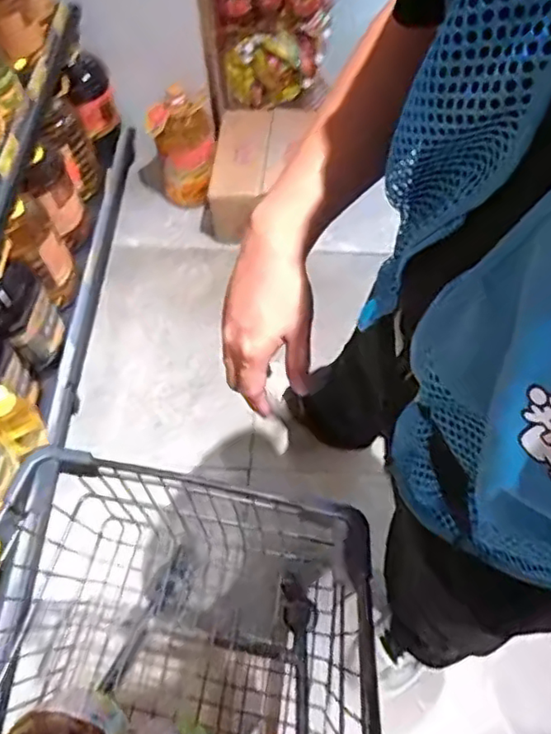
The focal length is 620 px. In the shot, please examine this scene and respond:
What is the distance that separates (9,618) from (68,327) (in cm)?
59.6

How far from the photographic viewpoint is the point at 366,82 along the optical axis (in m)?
0.454

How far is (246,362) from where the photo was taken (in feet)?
1.678

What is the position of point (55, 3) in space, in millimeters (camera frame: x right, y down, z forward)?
(-490, -812, 1300)

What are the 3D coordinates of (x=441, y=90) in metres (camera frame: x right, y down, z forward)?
(0.080, -0.134, 0.288)

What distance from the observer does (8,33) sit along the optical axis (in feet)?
3.713

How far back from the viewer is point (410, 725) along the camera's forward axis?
3.802 feet

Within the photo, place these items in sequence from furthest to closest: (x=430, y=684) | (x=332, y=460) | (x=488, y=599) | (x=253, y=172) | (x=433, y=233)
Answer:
(x=253, y=172) → (x=332, y=460) → (x=430, y=684) → (x=488, y=599) → (x=433, y=233)

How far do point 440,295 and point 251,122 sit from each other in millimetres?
1480

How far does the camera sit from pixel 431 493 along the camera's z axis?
508 mm

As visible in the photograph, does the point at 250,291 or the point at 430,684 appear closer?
the point at 250,291

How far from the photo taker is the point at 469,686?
1.184 meters

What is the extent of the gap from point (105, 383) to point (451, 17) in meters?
1.280

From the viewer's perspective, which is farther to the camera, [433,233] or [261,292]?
[261,292]

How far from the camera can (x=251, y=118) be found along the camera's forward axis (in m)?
1.661

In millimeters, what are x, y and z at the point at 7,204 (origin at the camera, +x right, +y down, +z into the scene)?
(-501, -308, 1129)

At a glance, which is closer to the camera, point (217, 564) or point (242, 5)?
point (217, 564)

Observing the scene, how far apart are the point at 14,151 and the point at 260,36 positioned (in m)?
0.768

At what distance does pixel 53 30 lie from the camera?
1293mm

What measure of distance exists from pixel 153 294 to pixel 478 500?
4.458 ft

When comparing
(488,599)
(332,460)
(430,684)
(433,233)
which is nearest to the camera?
(433,233)

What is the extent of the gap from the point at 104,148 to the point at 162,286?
39.7 cm

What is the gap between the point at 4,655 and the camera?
1207 millimetres
